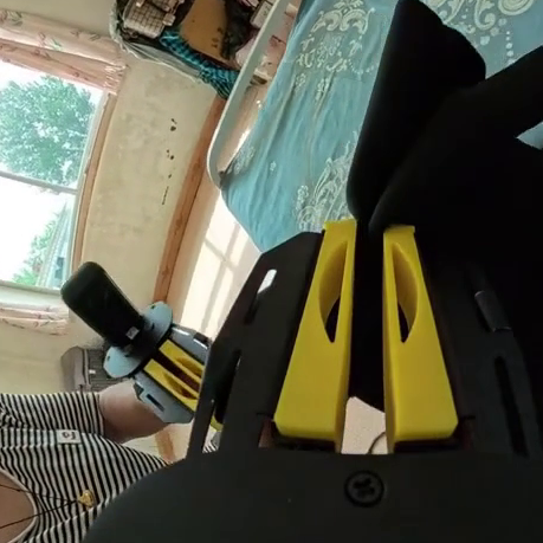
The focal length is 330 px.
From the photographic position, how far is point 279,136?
2.768 feet

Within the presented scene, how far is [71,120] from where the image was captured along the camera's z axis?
2.752 meters

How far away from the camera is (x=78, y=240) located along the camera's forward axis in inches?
129.02

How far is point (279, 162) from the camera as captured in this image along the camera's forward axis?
0.825 metres

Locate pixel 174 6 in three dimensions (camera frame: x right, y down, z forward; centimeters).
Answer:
(-74.4, -165.0, 172.3)

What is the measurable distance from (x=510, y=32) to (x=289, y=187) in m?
0.568

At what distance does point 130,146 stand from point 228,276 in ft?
5.423

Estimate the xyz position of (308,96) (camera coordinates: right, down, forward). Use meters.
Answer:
(0.076, -0.437, 0.760)

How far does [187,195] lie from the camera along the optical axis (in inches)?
132.27

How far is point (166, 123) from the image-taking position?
2.936 metres

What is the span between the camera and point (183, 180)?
3.316 meters

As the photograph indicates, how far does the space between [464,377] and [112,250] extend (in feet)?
12.327

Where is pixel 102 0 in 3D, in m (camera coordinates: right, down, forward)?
(-1.602, -2.136, 2.081)

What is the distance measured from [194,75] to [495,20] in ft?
7.796

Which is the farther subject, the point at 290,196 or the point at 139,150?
the point at 139,150

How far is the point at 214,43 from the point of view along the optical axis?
2.084 m

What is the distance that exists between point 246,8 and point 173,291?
110.92 inches

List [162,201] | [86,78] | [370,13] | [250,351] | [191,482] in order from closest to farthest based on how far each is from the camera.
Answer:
1. [191,482]
2. [250,351]
3. [370,13]
4. [86,78]
5. [162,201]

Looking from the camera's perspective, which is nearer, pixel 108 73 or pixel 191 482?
pixel 191 482

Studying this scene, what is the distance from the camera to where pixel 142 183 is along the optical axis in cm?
317.8

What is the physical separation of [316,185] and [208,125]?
272.7 cm

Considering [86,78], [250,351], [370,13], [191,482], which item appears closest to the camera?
[191,482]

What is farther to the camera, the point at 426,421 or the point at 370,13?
the point at 370,13
